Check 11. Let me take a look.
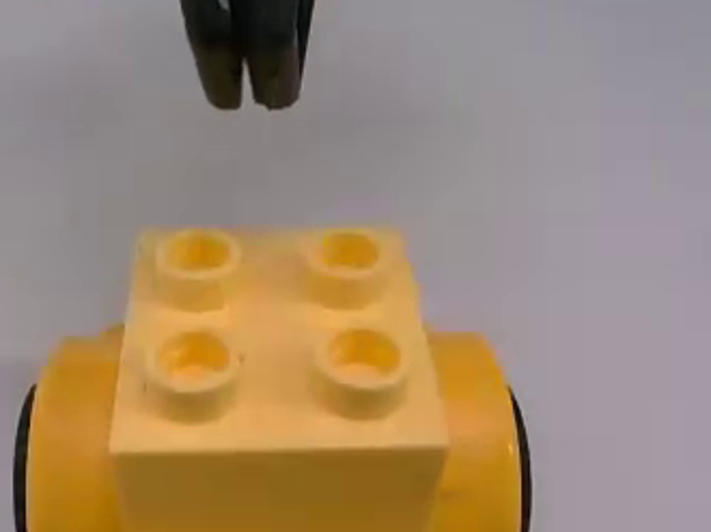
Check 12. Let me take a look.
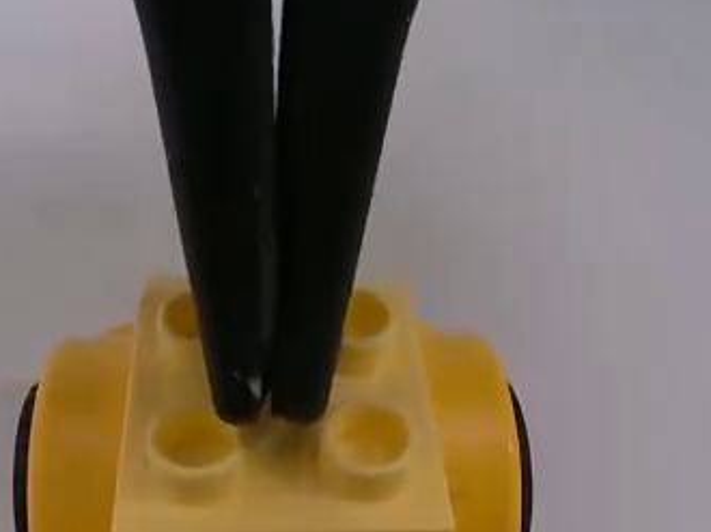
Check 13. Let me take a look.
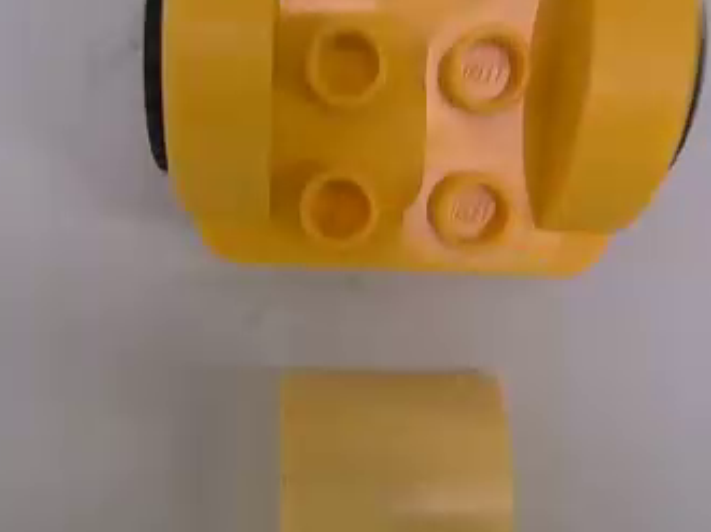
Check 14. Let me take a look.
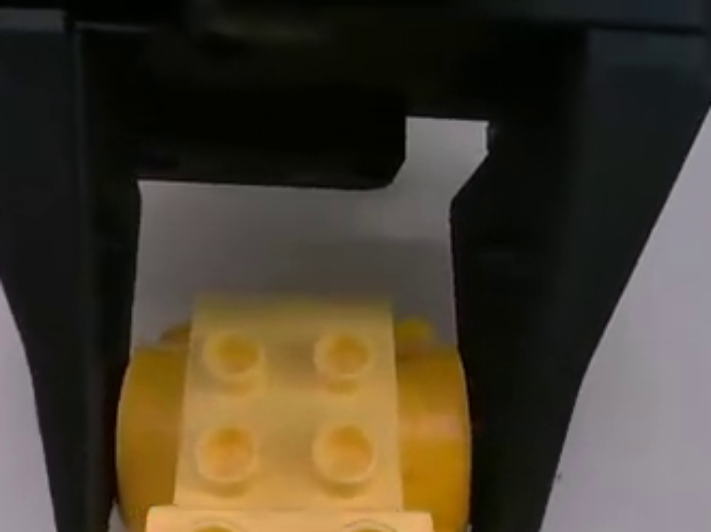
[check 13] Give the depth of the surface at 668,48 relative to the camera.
0.093 meters
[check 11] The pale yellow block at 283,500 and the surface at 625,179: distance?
0.137 meters
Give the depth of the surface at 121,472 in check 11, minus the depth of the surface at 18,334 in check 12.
-0.065 meters
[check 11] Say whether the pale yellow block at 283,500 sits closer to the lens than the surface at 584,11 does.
Yes
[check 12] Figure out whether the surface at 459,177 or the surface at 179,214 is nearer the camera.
The surface at 179,214
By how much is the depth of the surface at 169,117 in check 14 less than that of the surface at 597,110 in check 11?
0.072 meters
